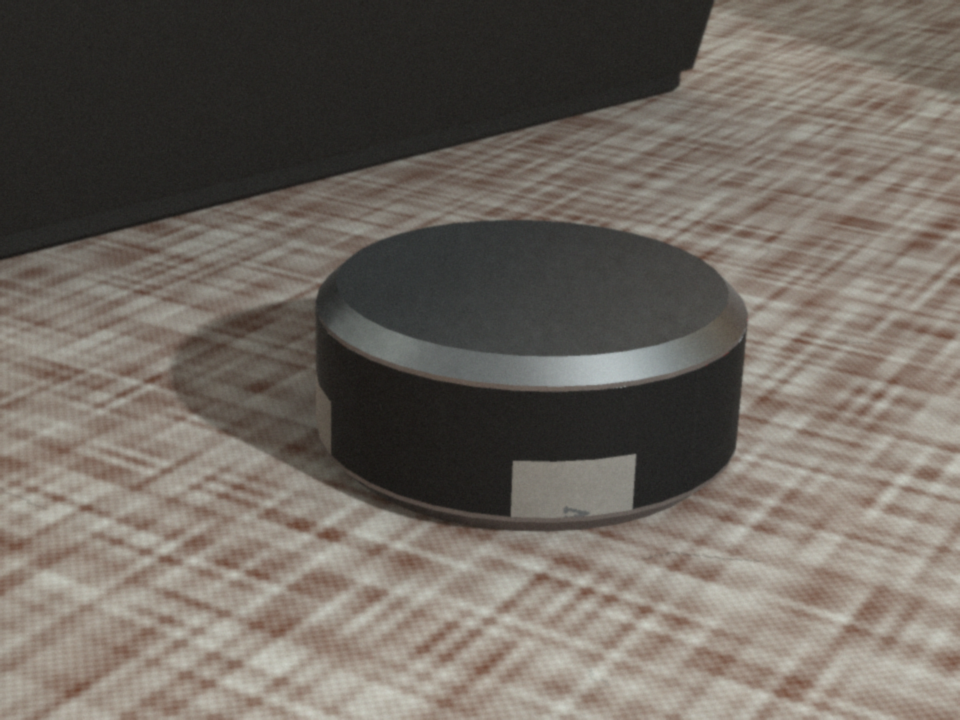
* **the laptop at (290, 93)-the can at (529, 373) closer to camera:** the can
* **depth diff pixel (308, 377) - pixel (533, 370):** 3.1 in
* **depth to pixel (131, 4):** 17.4 in
* **pixel (468, 411) observed depth:** 12.6 in
* **d(the laptop at (290, 93), pixel (131, 4)):** 2.7 in
